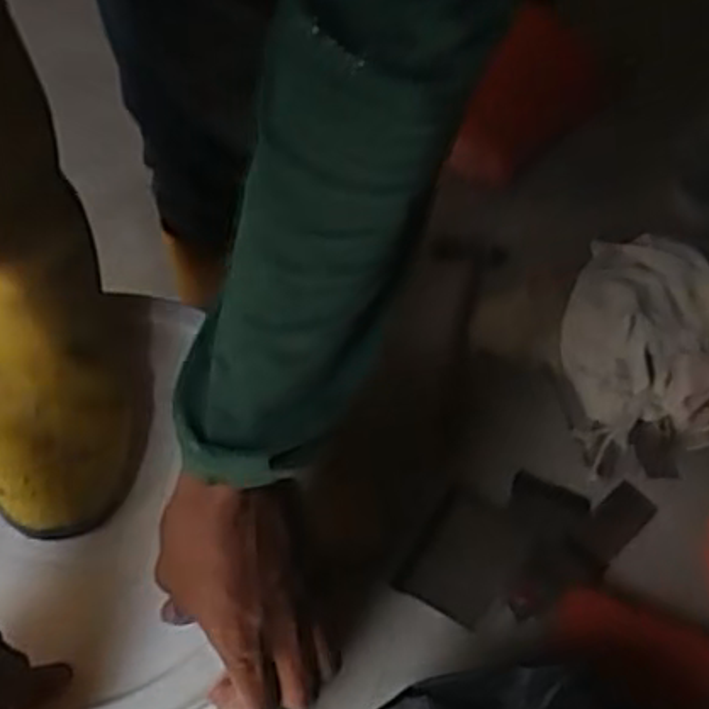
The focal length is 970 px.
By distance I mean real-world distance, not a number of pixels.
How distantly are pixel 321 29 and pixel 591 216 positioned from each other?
0.82 metres

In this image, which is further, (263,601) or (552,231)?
(552,231)

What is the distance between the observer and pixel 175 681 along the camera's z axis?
55.8cm

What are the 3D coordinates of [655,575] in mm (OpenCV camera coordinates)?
(305, 224, 989)

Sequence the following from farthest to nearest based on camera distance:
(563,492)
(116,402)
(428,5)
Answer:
(563,492) > (116,402) > (428,5)

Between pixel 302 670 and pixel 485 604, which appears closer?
pixel 302 670

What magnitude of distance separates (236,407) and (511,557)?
0.57 meters

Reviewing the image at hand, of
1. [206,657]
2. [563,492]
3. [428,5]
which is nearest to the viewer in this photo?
[428,5]

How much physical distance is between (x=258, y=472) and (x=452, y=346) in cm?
64.5

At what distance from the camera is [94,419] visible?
62.0 cm

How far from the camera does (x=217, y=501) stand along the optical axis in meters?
0.50

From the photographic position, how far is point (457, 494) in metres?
1.02

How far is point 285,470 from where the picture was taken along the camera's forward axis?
47.5cm

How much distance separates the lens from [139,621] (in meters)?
0.58

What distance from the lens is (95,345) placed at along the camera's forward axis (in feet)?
2.07

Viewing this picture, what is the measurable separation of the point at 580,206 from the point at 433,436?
0.34m

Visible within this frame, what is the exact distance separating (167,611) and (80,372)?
0.515ft

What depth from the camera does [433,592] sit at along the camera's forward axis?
0.96m

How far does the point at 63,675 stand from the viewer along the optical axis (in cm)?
56.8

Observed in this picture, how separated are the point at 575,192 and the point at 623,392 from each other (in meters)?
0.34

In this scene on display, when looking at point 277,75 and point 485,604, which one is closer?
point 277,75

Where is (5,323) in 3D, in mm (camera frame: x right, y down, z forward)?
(-221, -20, 629)

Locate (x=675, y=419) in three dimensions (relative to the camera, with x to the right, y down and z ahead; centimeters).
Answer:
(30.7, 6.2, 92.2)
